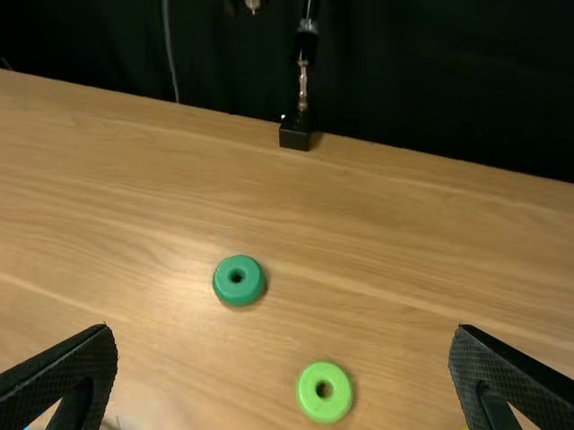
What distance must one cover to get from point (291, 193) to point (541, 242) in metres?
0.318

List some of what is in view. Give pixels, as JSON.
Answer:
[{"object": "dark green ring", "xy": [239, 279]}]

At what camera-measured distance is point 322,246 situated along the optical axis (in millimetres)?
430

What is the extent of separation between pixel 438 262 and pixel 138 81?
2.065 ft

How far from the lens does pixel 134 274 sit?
0.416m

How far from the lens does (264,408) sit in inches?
13.05

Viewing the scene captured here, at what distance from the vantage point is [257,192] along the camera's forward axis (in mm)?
482

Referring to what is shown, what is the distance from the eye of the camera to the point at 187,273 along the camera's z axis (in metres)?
0.415

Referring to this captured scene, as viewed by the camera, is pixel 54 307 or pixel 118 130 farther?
pixel 118 130

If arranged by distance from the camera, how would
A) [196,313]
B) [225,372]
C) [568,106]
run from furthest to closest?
[568,106]
[196,313]
[225,372]

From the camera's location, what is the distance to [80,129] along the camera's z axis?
569 mm

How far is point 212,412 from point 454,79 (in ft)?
1.808

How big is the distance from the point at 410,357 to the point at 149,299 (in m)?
0.291

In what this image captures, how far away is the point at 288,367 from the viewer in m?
0.352

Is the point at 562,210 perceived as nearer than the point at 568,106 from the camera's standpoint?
Yes

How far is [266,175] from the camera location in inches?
19.63

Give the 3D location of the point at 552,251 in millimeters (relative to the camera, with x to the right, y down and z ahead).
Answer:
(328, 42, 417)

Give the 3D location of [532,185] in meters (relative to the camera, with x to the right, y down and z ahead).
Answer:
(0.346, -0.042, 0.474)
